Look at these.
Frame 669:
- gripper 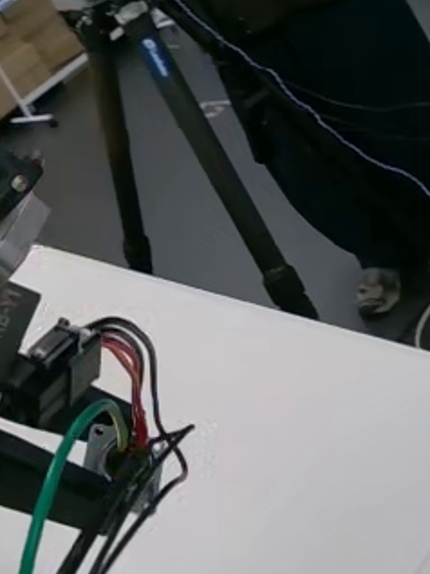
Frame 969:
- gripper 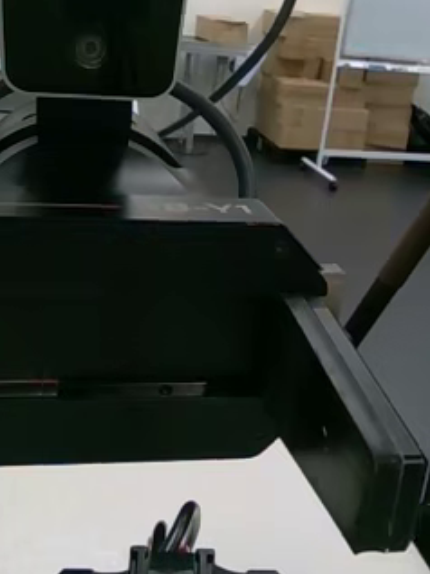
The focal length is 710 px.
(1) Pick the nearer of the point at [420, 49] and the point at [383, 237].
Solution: The point at [383, 237] is in front.
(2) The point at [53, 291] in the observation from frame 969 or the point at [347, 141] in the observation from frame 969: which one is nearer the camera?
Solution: That's the point at [53, 291] in the observation from frame 969.
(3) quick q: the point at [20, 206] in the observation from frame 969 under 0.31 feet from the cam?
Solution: No.
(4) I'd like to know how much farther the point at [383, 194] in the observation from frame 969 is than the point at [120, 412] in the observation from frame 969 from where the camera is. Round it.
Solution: Depth difference is 14 feet.
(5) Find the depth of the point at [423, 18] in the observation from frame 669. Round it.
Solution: About 10 feet from the camera.
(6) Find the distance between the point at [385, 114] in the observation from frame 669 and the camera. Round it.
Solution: Depth: 4 feet.
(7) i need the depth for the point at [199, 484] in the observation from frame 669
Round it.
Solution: It's about 2 feet away.
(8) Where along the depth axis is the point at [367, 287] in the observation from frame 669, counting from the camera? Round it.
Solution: 6 feet from the camera.
